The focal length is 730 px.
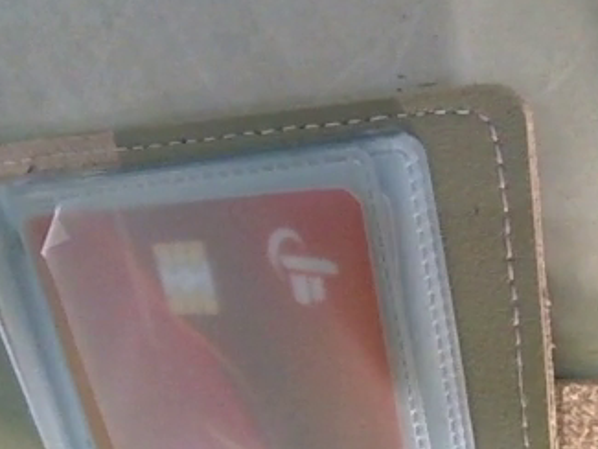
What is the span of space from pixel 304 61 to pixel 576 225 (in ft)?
0.134

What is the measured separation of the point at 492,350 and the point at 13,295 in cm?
7.6

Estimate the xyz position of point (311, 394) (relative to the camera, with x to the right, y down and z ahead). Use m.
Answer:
(0.002, 0.025, 0.104)

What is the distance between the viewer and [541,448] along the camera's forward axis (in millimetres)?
97

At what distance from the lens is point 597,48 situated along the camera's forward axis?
82 mm

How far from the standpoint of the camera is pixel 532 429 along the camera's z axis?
0.317ft

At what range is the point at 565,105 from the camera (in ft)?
0.279

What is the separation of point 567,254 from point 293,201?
0.036 m

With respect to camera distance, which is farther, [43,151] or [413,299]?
[43,151]

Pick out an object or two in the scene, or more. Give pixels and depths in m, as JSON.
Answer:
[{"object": "reddish credit card", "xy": [249, 392], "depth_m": 0.107}]

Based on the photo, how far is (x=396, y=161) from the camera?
0.092 meters

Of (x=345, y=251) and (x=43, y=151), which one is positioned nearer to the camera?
(x=345, y=251)

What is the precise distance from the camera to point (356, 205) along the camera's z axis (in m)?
0.094

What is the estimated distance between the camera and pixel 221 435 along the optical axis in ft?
0.366

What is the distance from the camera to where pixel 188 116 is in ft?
0.347

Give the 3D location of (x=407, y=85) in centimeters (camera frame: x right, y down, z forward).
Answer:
(1.4, -1.7, 9.2)
